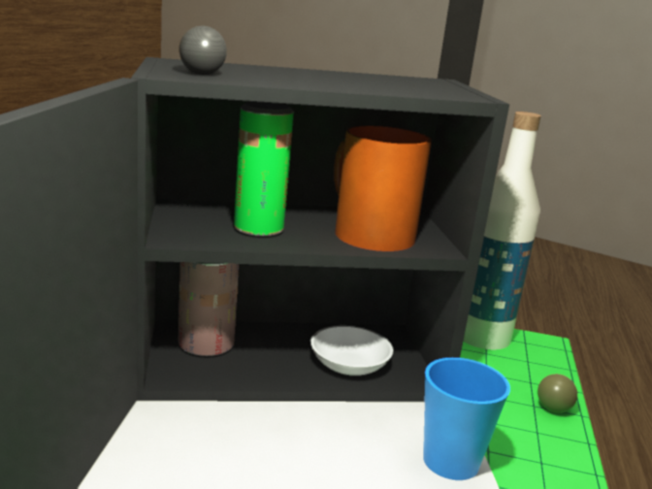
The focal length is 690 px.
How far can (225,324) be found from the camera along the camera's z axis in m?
0.779

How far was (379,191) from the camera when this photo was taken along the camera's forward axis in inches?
27.17

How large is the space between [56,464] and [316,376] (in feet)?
1.031

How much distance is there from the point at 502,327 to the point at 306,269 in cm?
26.5

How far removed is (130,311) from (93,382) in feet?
0.290

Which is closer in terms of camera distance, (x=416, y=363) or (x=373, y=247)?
(x=373, y=247)

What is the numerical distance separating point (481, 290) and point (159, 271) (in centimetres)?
40.6

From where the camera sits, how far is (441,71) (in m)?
2.003

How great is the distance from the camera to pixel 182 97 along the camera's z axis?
0.762 metres

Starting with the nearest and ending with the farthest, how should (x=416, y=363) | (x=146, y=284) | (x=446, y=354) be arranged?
(x=146, y=284) → (x=446, y=354) → (x=416, y=363)

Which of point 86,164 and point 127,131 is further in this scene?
point 127,131

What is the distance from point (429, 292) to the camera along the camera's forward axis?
0.825 m

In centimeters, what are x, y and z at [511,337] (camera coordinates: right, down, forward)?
(24.6, 12.3, 92.1)

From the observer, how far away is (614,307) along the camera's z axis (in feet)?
9.063

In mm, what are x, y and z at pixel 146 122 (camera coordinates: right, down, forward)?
(-163, -111, 616)

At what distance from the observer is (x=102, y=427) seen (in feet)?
2.040

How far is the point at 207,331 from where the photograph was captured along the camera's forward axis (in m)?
0.770

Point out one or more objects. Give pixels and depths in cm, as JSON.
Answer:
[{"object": "mug", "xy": [380, 186], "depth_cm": 68.8}, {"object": "ball", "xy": [557, 393], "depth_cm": 76.0}, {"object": "bowl", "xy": [351, 349], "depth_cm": 82.9}, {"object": "cup", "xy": [460, 419], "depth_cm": 61.9}]
